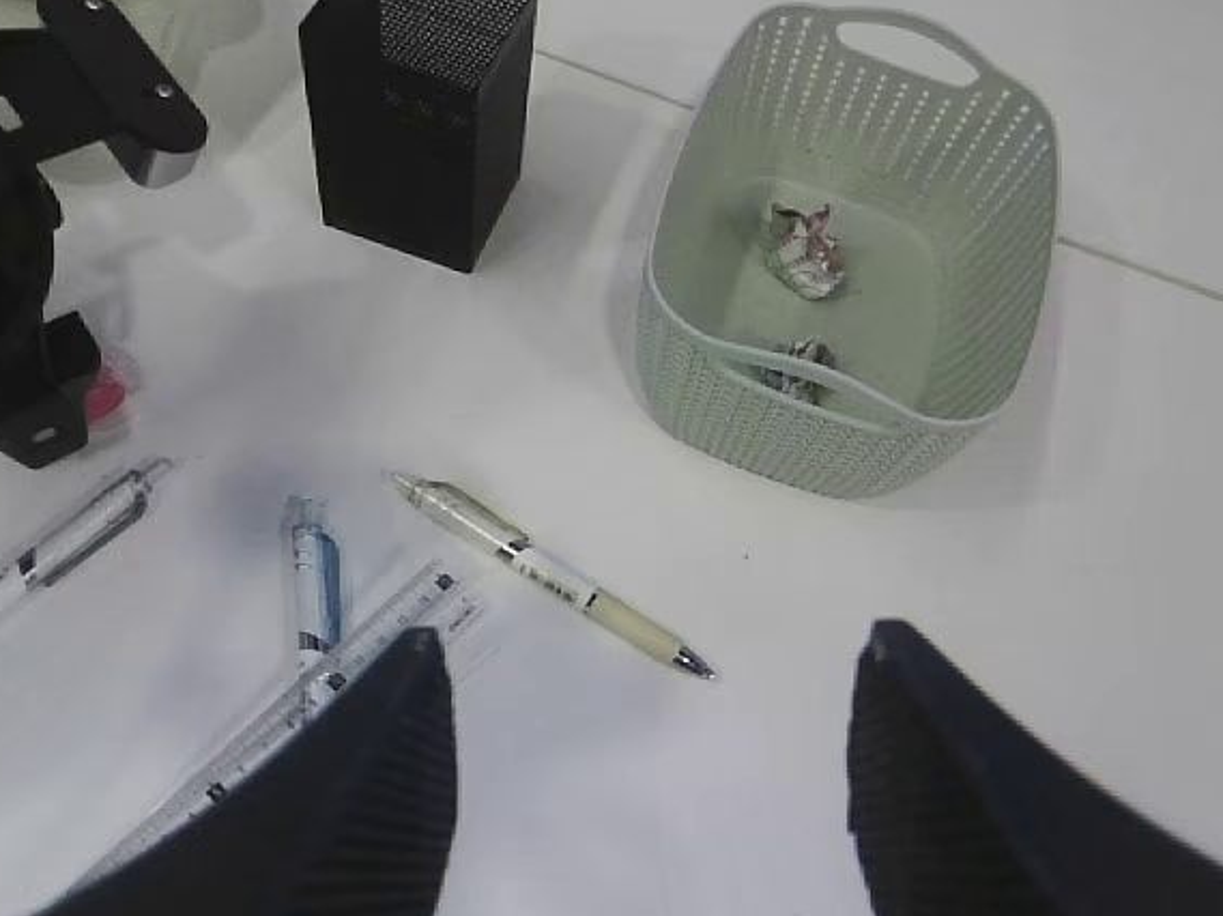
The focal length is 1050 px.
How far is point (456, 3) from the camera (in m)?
0.45
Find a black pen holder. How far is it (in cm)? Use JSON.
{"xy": [413, 41], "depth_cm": 47.1}
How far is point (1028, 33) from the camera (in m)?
0.66
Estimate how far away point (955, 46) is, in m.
0.48
